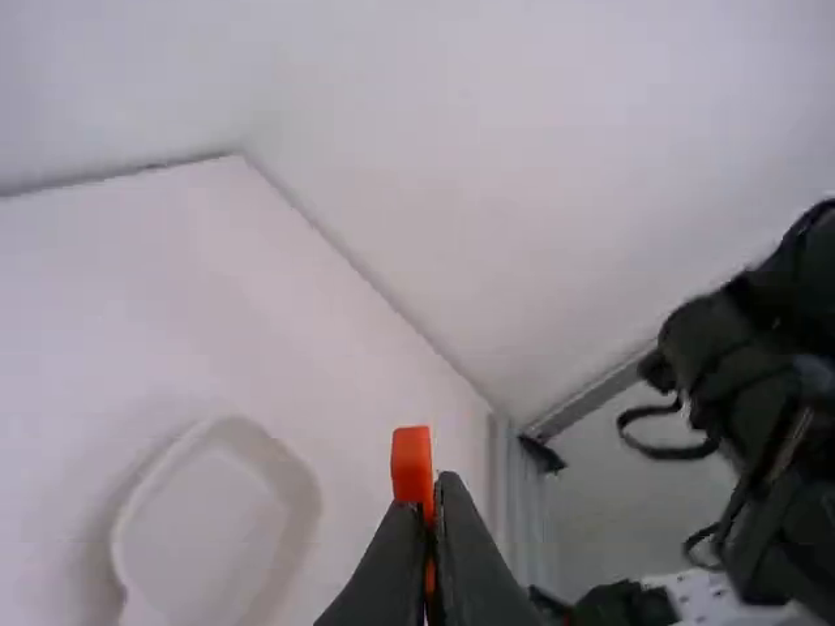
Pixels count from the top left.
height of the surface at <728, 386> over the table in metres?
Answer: 0.378
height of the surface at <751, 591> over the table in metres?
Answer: 0.337
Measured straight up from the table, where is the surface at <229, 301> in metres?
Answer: 0.000
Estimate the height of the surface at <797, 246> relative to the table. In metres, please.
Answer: 0.444
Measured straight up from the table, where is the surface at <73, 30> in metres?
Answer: 0.176
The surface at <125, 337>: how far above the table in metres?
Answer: 0.000
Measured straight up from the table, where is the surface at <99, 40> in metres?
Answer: 0.171
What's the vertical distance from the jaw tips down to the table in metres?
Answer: 0.326
